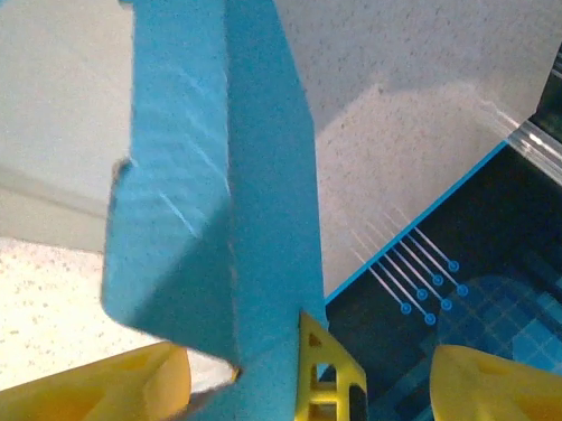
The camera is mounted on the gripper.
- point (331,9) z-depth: 0.27m
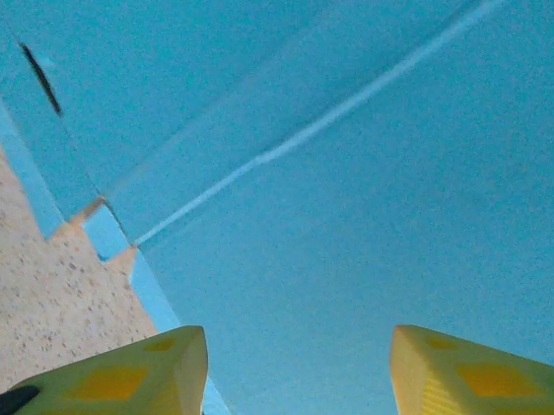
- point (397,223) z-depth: 0.13m
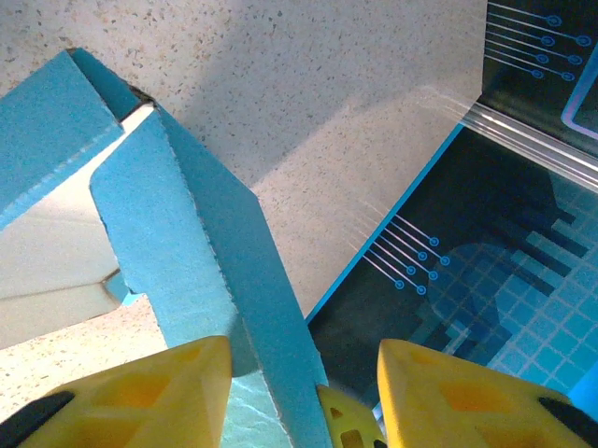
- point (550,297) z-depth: 0.63m
